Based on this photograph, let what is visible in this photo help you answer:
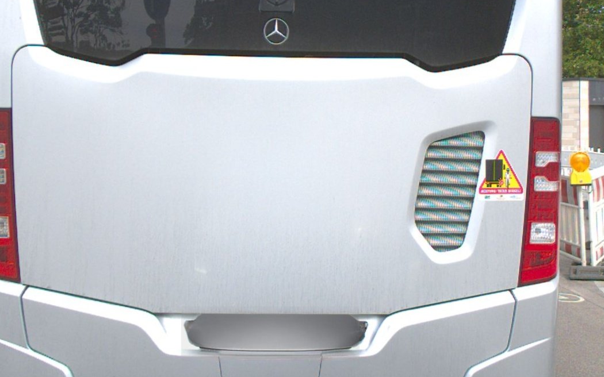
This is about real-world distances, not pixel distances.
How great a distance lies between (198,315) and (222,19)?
3.80 feet

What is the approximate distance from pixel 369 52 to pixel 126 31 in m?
1.00

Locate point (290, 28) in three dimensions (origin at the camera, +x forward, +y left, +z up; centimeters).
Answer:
(376, 5, 62)

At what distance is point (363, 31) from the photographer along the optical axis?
375cm

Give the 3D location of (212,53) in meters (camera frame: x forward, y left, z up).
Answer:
(3.91, 0.38, 0.54)

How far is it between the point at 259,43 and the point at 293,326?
1.11 metres

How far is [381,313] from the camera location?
3804mm

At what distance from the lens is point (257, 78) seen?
3.72 meters

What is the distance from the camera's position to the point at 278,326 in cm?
375

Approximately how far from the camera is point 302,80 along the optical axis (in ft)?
12.3

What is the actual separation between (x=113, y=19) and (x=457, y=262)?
170cm

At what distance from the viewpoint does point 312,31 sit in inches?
150

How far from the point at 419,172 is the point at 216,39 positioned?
3.20ft

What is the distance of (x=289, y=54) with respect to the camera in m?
3.84

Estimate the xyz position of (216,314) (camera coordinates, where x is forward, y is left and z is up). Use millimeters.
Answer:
(3832, 349, -489)

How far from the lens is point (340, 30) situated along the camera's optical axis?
3.74 metres

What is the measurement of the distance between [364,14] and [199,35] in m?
0.68

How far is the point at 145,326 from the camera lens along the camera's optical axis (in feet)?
12.5
